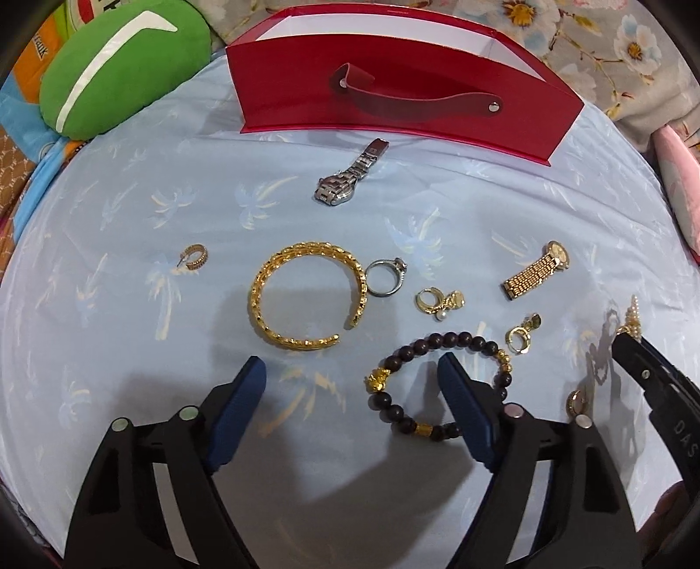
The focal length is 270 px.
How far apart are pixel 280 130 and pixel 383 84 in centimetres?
10.1

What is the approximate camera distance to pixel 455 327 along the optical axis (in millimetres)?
132

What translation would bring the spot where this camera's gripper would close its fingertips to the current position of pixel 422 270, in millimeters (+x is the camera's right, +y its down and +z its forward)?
(41, -42, 16)

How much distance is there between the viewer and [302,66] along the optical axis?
0.16 meters

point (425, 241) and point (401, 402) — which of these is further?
point (425, 241)

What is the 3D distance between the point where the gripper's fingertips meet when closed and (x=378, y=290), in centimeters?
3.6

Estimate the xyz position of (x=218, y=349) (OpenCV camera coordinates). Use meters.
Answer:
(-0.066, 0.033, 0.122)

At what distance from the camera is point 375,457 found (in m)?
0.10

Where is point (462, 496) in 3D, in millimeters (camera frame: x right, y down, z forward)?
(54, 102, 91)

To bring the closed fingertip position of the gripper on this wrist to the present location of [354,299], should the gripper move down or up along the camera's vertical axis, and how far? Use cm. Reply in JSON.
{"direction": "up", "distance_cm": 2.7}

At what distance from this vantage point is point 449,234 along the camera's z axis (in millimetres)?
159

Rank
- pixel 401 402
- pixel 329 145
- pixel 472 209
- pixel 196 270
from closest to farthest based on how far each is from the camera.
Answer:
1. pixel 401 402
2. pixel 196 270
3. pixel 472 209
4. pixel 329 145

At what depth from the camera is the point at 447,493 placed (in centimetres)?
9.3

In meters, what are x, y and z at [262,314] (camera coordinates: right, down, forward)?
(-0.045, 0.015, 0.132)

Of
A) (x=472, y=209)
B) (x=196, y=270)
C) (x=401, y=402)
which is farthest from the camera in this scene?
(x=472, y=209)

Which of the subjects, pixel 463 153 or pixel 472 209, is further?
pixel 463 153

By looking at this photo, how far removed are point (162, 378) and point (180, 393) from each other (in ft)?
0.05

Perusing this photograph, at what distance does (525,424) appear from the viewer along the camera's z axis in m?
0.06

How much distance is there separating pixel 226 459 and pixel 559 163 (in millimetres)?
384

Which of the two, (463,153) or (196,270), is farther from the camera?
(463,153)

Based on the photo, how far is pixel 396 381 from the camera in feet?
0.39

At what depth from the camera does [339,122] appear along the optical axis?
210mm

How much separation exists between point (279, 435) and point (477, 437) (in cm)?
8.4

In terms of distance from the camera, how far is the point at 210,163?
7.39 inches

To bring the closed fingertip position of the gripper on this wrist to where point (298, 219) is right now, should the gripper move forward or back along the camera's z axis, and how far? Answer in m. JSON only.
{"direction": "forward", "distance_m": 0.030}

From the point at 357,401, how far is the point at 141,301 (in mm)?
141

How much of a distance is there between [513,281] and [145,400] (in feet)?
0.73
